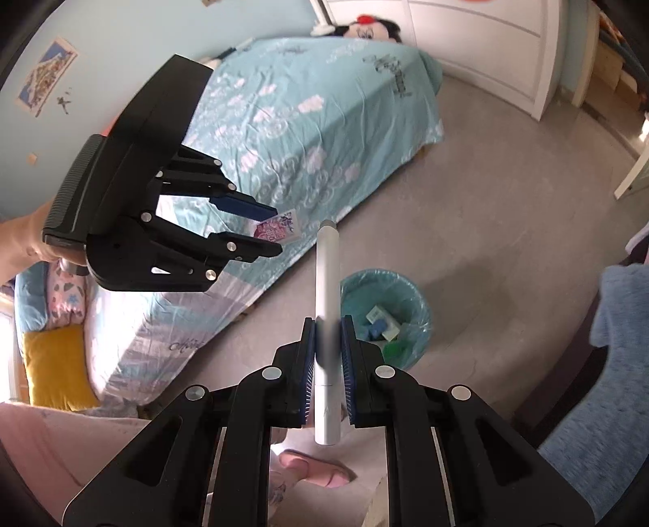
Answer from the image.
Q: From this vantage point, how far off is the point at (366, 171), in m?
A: Roughly 0.71 m.
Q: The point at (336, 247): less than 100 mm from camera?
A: no
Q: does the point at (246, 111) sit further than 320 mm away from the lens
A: yes
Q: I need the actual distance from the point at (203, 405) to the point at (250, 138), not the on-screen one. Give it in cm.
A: Looks like 64 cm.
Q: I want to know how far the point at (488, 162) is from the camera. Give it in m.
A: The depth is 0.79 m.
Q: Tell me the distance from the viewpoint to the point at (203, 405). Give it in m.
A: About 0.06 m from the camera.
